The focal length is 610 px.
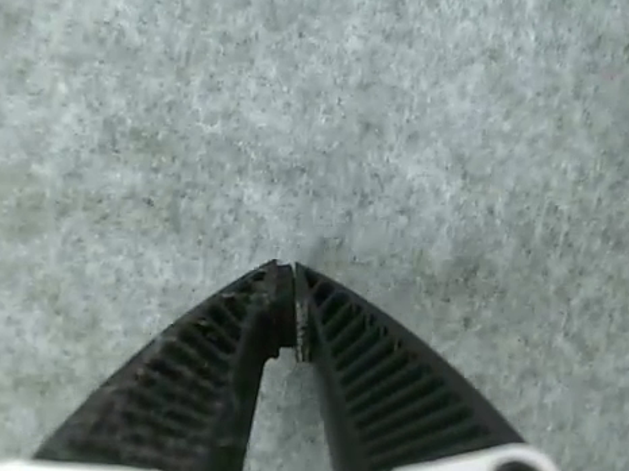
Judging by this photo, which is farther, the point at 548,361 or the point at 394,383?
the point at 548,361

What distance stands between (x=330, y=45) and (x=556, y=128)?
0.193 feet

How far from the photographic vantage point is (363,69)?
0.476ft

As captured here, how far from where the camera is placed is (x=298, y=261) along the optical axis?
0.145 metres

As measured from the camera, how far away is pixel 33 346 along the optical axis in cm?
14.3

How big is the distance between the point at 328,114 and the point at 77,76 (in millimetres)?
59

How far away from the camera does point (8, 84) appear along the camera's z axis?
0.470 ft

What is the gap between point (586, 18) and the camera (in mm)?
146

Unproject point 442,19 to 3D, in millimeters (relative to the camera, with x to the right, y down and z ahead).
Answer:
(31, -53, 145)

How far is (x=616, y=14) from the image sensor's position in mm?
147

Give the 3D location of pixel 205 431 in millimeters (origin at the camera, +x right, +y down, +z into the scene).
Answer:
(-16, 28, 91)

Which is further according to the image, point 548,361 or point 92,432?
point 548,361

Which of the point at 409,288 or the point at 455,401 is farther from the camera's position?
the point at 409,288

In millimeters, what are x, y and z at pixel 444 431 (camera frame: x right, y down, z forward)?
(19, 28, 90)

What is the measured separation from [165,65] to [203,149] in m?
0.022

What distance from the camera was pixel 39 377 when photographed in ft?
0.468

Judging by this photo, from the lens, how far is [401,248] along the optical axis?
0.146 metres

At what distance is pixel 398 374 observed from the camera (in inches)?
3.96

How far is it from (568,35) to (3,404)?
0.516 feet

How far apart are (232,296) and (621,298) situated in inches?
3.70

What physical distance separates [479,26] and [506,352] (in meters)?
0.079
